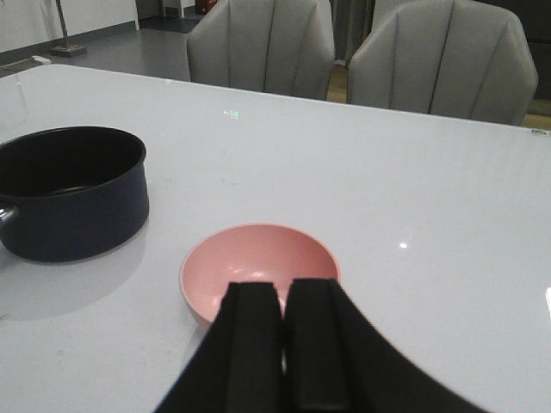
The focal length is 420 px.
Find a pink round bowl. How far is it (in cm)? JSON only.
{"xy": [270, 253], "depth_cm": 41.6}
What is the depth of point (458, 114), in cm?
121.5
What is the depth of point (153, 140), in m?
0.712
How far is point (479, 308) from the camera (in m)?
0.409
